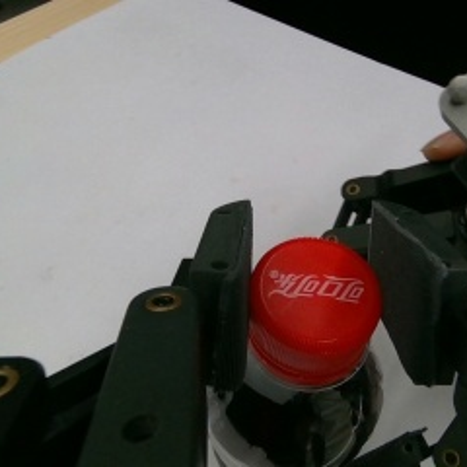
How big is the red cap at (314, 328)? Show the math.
Actual size ~ 3.4 cm
Opposite edges: (312, 388), (318, 240)
Size in pixels = sqrt((318 - 312)**2 + (388 - 240)**2) = 148 px
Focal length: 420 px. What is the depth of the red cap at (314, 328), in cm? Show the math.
Distance = focal length * actual size / size in pixels = 420 * 3.4 / 148 = 9.6 cm
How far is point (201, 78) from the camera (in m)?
0.418
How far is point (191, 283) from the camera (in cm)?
7.9
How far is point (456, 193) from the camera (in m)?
0.150
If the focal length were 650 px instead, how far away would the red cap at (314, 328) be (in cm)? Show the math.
Distance = focal length * actual size / size in pixels = 650 * 3.4 / 148 = 14.9 cm
